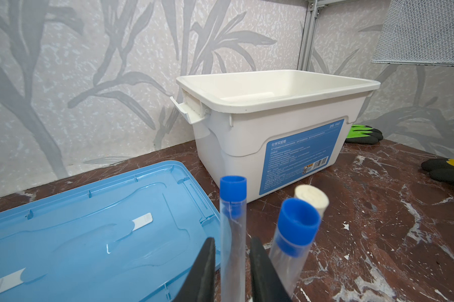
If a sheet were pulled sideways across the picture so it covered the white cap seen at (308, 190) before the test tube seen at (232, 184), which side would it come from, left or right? Right.
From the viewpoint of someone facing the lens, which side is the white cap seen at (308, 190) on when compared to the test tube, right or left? Left.
